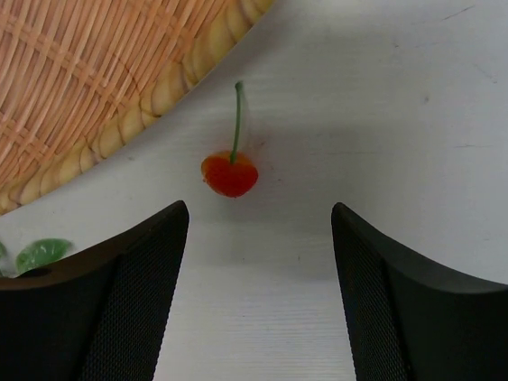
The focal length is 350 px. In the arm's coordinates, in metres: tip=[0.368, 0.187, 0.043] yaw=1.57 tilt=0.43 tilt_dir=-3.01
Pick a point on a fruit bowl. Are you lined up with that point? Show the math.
Fruit bowl: pixel (102, 35)
Spot straight below the gripper: (264, 176)
Gap right in the picture ≈ -0.060 m
Gap up in the picture ≈ 0.067 m
Picture right, in the arm's axes = (cos(yaw), sin(yaw)) = (cos(1.57), sin(1.57)) = (0.001, 1.000)
Picture up, in the arm's axes = (-sin(yaw), cos(yaw)) = (-1.000, 0.001)
Move = gap right · picture right + gap up · picture up = -0.060 · (0.001, 1.000) + 0.067 · (-1.000, 0.001) = (-0.067, -0.060) m
Goal = tip + move = (0.368, 0.187) + (-0.067, -0.060) = (0.301, 0.127) m
Distance to move = √((-0.067)² + (-0.060)²) = 0.090 m
Lined up (within 0.02 m)? 0.090 ≥ 0.02, so no
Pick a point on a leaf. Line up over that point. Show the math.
Leaf: pixel (43, 252)
Spot straight below the gripper: (264, 176)
Gap right in the picture ≈ -0.129 m
Gap up in the picture ≈ -0.053 m
Picture right, in the arm's axes = (cos(yaw), sin(yaw)) = (cos(1.57), sin(1.57)) = (0.001, 1.000)
Picture up, in the arm's axes = (-sin(yaw), cos(yaw)) = (-1.000, 0.001)
Move = gap right · picture right + gap up · picture up = -0.129 · (0.001, 1.000) + (-0.053) · (-1.000, 0.001) = (0.053, -0.129) m
Goal = tip + move = (0.368, 0.187) + (0.053, -0.129) = (0.421, 0.058) m
Distance to move = √(0.053² + (-0.129)²) = 0.139 m
Lined up to begin with (within 0.02 m)? 0.139 ≥ 0.02, so no
